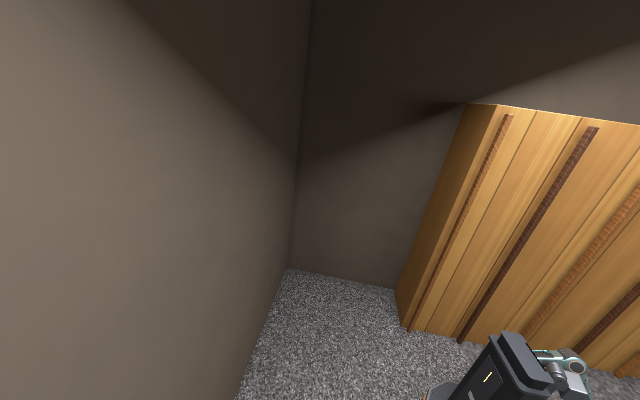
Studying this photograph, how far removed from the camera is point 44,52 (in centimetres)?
29.4

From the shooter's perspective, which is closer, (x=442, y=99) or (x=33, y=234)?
(x=33, y=234)

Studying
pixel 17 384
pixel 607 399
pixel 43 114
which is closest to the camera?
pixel 43 114

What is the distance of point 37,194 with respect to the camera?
31.2 cm

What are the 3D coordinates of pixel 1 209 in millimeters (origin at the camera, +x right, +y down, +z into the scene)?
(-394, 12, 281)

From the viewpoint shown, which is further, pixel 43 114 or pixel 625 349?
pixel 625 349

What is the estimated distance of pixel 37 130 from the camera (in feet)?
0.986

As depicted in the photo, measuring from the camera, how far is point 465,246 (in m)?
1.656

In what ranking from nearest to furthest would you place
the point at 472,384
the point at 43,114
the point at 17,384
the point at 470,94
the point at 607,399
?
the point at 43,114 < the point at 17,384 < the point at 472,384 < the point at 470,94 < the point at 607,399

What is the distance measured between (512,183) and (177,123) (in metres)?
1.793

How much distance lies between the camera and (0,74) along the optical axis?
0.856 feet

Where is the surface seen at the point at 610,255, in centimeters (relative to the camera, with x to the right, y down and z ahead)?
(196.7, 37.6, 153.6)

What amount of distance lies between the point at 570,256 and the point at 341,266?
5.823 feet

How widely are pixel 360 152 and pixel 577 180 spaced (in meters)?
1.365

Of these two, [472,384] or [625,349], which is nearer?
[472,384]

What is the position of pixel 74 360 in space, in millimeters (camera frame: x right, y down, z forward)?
(-436, 285, 403)

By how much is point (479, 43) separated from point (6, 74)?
6.930ft

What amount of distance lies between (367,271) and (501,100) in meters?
1.865

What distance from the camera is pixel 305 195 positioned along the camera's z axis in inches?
85.14

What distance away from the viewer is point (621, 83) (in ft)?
4.945

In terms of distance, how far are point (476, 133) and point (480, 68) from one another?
0.534m

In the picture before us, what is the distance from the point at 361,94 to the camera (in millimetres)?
1745

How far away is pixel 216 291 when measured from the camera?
2.998 ft
